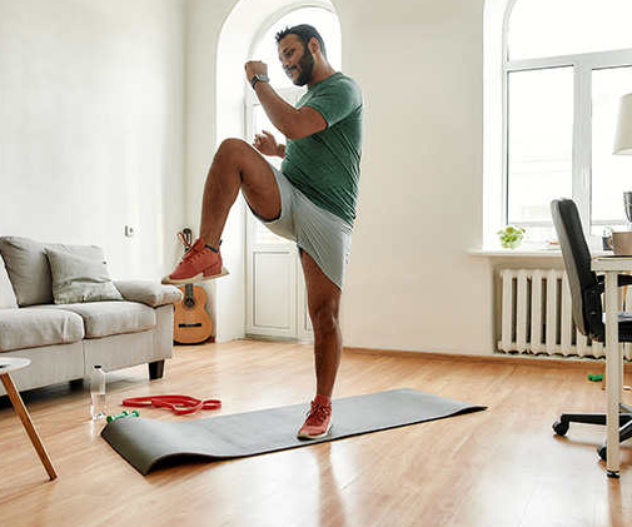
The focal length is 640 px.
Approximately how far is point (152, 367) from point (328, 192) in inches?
74.4

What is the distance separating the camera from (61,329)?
3038mm

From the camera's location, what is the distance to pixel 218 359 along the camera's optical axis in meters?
4.42

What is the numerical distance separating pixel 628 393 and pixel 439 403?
1.09 m

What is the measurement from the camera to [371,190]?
15.3 ft

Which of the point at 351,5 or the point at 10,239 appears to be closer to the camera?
the point at 10,239

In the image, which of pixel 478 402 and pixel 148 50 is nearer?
pixel 478 402

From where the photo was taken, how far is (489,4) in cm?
443

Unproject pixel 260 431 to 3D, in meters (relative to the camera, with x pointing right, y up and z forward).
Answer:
(-0.22, -0.66, 2.53)

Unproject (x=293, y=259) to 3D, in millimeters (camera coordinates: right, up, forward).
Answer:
(-187, 31, 5376)

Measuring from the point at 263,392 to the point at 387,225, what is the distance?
5.83 feet

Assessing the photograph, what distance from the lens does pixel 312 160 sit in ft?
7.84

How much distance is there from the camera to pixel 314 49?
2.39 meters

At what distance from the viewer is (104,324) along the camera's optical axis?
328 centimetres

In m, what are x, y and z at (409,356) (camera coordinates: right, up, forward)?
(0.67, -0.66, 4.54)

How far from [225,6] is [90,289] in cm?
288

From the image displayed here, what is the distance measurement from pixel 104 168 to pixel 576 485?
148 inches

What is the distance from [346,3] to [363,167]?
4.08 feet

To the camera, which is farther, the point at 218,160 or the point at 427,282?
the point at 427,282

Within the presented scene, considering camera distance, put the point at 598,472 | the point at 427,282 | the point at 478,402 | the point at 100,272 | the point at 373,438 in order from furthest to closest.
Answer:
the point at 427,282 → the point at 100,272 → the point at 478,402 → the point at 373,438 → the point at 598,472

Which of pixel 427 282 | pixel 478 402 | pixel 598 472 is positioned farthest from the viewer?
pixel 427 282

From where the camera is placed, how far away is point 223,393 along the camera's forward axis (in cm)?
331

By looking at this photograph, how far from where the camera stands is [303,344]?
518 cm
